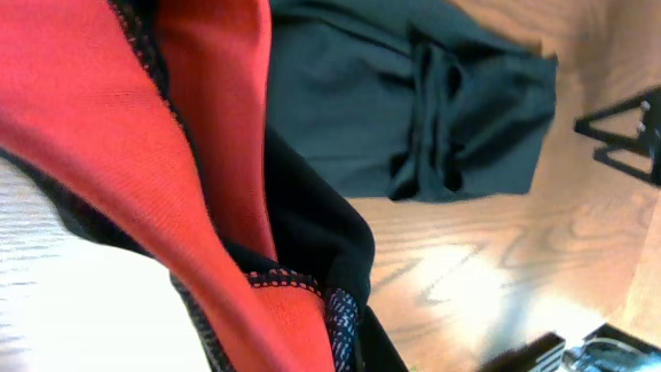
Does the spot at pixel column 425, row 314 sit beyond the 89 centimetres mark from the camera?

No

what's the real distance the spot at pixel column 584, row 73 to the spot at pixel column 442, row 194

28.5 centimetres

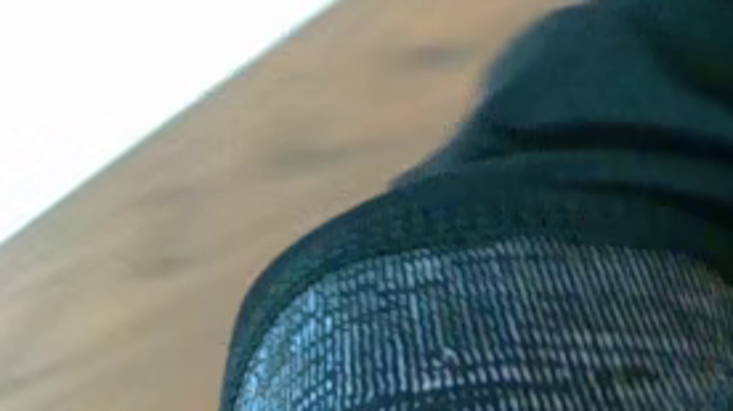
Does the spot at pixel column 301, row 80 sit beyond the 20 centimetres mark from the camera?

Yes

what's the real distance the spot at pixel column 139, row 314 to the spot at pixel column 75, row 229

9.2 centimetres

